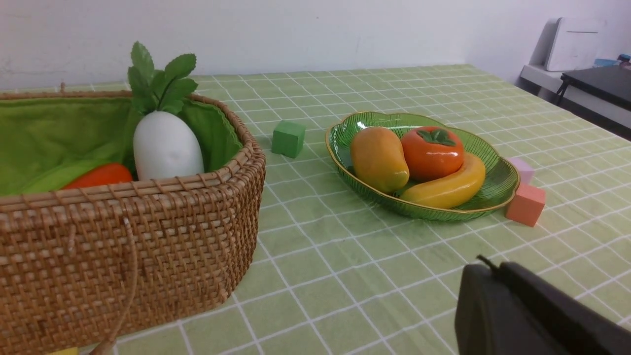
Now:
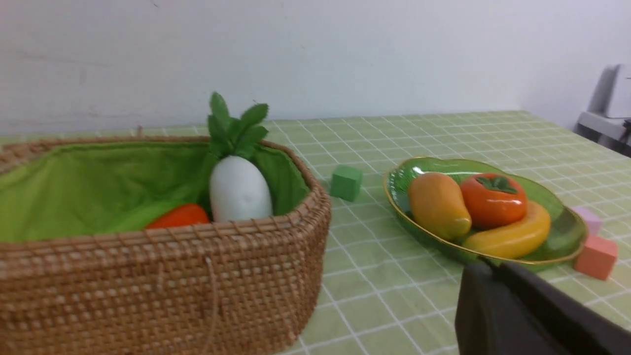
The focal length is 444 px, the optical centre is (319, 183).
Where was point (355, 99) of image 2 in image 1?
[300, 52]
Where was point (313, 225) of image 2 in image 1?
[245, 181]
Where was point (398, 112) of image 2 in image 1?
[344, 66]
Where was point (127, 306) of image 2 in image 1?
[36, 271]
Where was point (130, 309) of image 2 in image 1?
[40, 275]
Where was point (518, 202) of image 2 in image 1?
[456, 154]
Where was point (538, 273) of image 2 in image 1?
[472, 222]
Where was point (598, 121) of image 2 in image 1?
[538, 74]
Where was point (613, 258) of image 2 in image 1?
[541, 205]
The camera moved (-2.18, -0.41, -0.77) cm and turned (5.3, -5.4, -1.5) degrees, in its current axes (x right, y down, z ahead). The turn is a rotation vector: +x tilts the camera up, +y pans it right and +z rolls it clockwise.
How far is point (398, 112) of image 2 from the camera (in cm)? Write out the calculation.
Same point in image 1: (344, 66)
Lens distortion: small
Corrected for the turn = (344, 66) rotated by (-5.3, 5.4, 1.5) degrees = (388, 109)
Disparity in x = 388 - 398 = -10 px
Pixels from centre = 388 - 319 = 69 px
Depth = (focal length · move right - pixels from centre · move ahead) / disparity = (444 · (-2.18) - 69 · (-0.77)) / (-10) = (-967.92 - (-53.13)) / (-10) = -914.79 / (-10) = 91.5 cm
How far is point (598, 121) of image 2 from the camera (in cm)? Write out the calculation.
Same point in image 1: (538, 74)
Lens distortion: small
Corrected for the turn = (538, 74) rotated by (-5.3, 5.4, 1.5) degrees = (591, 119)
Disparity in x = 591 - 598 = -7 px, too small to triangulate
Depth by eye ≈ 115.4 cm
